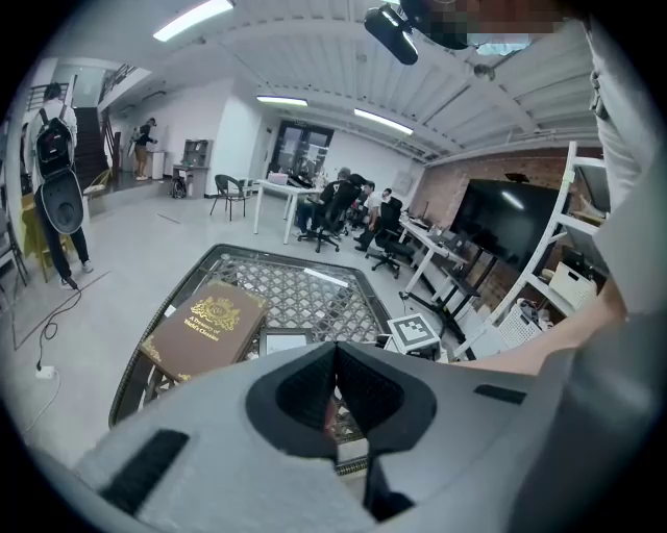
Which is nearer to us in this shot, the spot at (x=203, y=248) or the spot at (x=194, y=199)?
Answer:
the spot at (x=203, y=248)
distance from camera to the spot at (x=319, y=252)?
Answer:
2.28 metres
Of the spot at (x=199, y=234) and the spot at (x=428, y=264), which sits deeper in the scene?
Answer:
the spot at (x=428, y=264)
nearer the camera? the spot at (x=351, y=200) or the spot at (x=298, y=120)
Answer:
the spot at (x=351, y=200)
